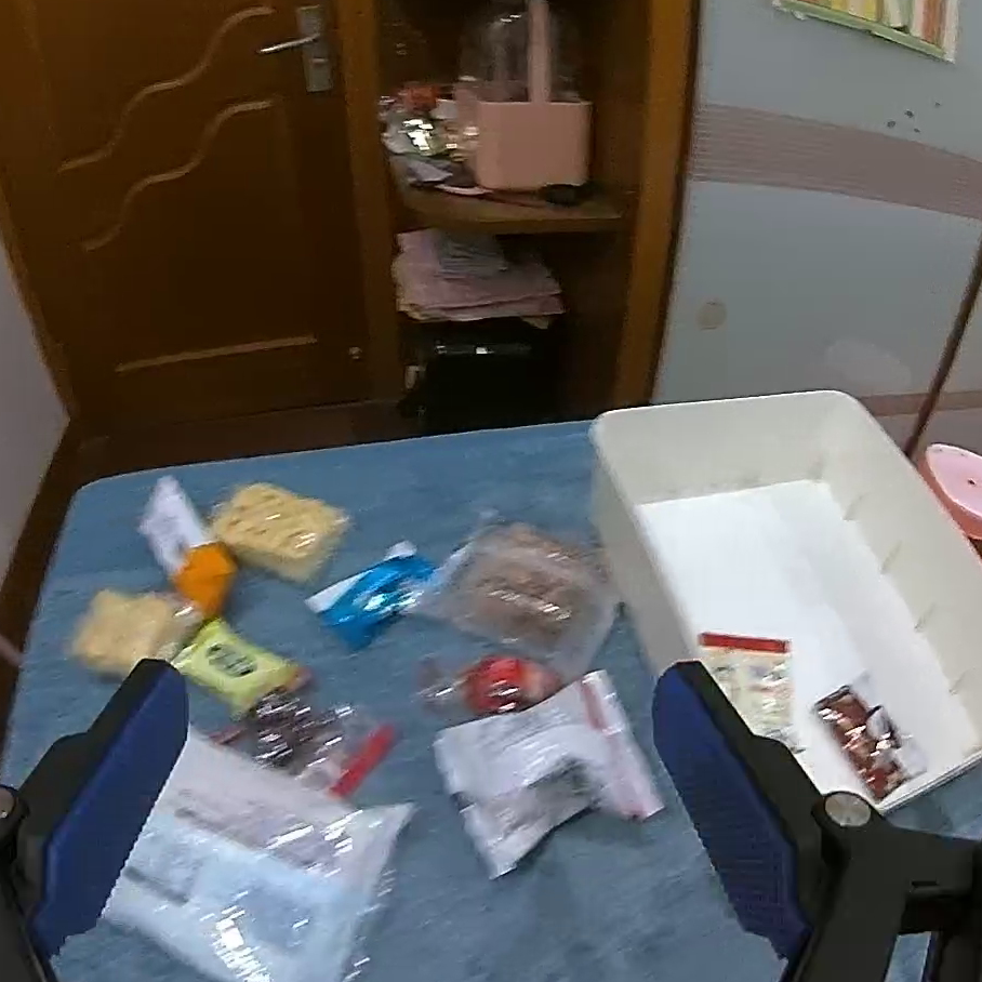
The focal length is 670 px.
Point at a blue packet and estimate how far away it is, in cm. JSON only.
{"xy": [369, 600], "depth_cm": 43.4}
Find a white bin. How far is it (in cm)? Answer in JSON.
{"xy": [893, 506], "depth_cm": 41.5}
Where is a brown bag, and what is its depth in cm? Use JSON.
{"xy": [526, 598], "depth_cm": 40.8}
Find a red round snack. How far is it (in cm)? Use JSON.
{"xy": [499, 687], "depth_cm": 37.3}
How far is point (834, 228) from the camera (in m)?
0.845
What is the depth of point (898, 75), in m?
0.653
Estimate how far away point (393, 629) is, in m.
0.437
